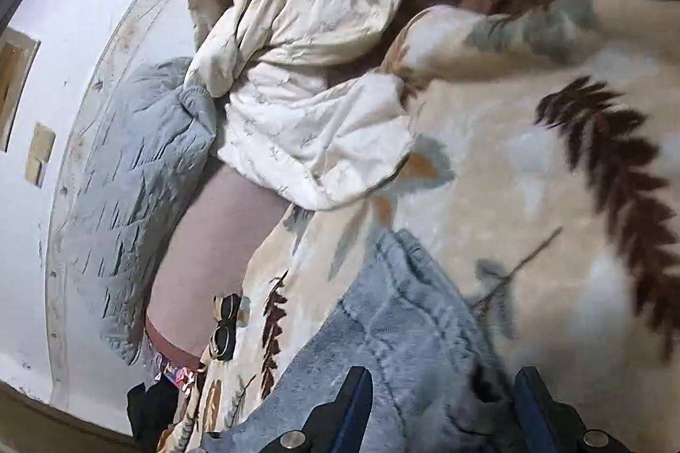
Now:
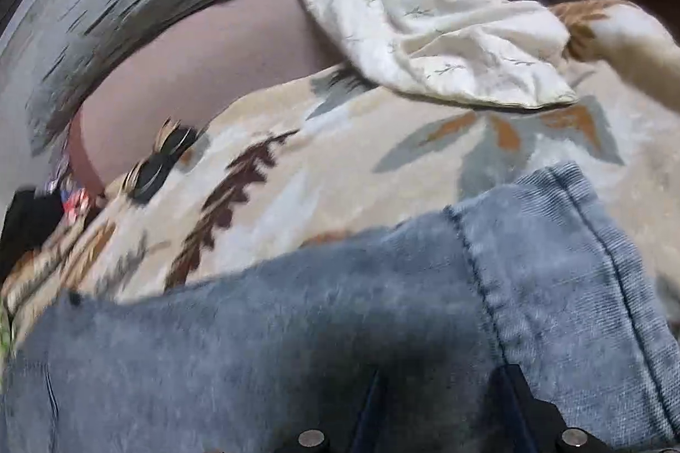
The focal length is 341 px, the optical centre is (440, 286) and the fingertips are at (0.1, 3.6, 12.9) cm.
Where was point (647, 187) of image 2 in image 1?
[469, 186]
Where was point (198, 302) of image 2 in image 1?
[273, 401]
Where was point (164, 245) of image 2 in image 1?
[253, 379]
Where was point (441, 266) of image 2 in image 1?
[346, 331]
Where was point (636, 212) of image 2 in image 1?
[460, 217]
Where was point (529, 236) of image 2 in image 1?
[374, 295]
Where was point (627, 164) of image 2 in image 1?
[458, 173]
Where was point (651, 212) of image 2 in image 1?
[470, 209]
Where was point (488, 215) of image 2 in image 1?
[354, 292]
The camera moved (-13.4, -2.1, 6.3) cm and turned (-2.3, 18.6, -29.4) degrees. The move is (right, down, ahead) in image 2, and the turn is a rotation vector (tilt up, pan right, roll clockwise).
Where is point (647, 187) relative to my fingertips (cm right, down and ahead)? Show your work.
In image 1: (469, 186)
Lens distortion: too large to triangulate
Estimated depth ~ 16.0 cm
Right of the camera ~ 11.6 cm
Down from the camera ~ -5.6 cm
Offset = (right, down, depth) - fingertips = (11.6, -5.6, 16.0) - (0.1, 3.6, 12.9) = (11.5, -9.2, 3.1) cm
Would closing now pinch that exact spot? no
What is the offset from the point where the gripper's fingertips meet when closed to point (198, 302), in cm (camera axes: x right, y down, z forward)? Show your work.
In image 1: (273, 401)
Lens distortion: too large to triangulate
Estimated depth ~ 14.5 cm
Right of the camera ~ -12.7 cm
Down from the camera ~ 0.8 cm
Offset = (right, down, depth) - fingertips = (-12.7, 0.8, 14.5) - (0.1, 3.6, 12.9) = (-12.8, -2.8, 1.6) cm
Would closing now pinch that exact spot? no
